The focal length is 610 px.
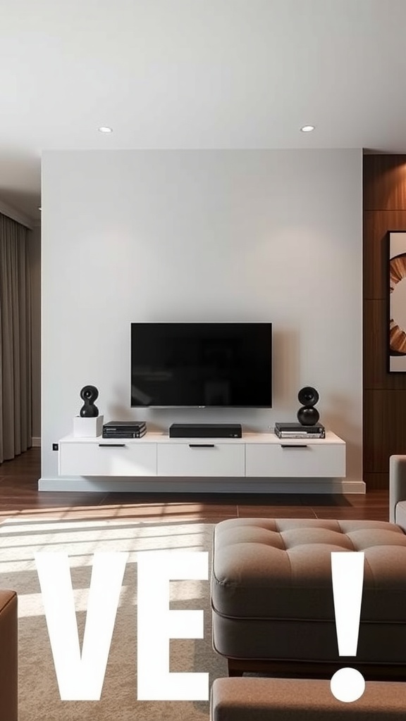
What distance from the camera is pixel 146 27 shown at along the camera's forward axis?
2924 mm

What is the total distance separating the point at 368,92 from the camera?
146 inches

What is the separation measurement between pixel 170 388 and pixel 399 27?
9.17 ft

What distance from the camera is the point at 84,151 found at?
4.81m

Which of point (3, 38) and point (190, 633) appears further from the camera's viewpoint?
point (3, 38)

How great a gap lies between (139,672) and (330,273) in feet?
11.2

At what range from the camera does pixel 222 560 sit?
6.55 ft

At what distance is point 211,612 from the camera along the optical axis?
99.5 inches

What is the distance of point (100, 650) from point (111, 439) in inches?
90.5

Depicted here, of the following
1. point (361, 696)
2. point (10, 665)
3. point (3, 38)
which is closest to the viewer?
point (361, 696)

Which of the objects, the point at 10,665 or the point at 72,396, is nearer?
the point at 10,665

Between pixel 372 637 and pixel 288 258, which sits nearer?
pixel 372 637

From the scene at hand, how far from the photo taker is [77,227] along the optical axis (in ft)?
15.8

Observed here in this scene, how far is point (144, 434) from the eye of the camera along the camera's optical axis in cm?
464

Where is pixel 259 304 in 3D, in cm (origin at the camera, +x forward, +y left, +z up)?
(479, -44, 44)

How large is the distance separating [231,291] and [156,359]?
31.3 inches

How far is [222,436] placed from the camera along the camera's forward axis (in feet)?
14.6

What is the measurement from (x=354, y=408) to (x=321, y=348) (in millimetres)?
529

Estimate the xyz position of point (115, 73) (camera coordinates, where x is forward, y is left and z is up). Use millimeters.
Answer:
(3434, 493, 1614)

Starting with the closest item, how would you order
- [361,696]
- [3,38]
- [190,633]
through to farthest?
[361,696] → [190,633] → [3,38]

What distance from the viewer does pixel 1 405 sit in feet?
20.7

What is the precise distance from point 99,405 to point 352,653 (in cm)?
329

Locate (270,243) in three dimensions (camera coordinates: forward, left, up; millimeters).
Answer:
(4777, -526, 918)
